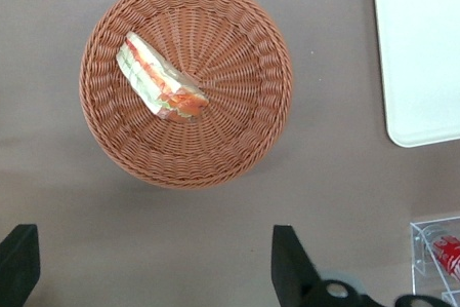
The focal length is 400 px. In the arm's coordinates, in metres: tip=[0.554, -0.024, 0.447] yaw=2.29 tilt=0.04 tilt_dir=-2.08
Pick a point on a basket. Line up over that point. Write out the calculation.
Basket: pixel (198, 21)
Where the gripper would land: (180, 109)
Gap right in the image ≈ 0.024 m
Gap up in the image ≈ 0.117 m
Image right, in the arm's axes = (cos(yaw), sin(yaw)) = (cos(2.29), sin(2.29)) = (-0.659, 0.752)
Image up, in the arm's axes = (-sin(yaw), cos(yaw)) = (-0.752, -0.659)
Move = gap right × image right + gap up × image up = 0.024 × (-0.659, 0.752) + 0.117 × (-0.752, -0.659) = (-0.104, -0.059) m
New position = tip + move = (0.554, -0.024) + (-0.104, -0.059) = (0.450, -0.083) m
Distance to move = √((-0.104)² + (-0.059)²) = 0.120 m
Lined up before the move (within 0.02 m)? 0.120 ≥ 0.02, so no
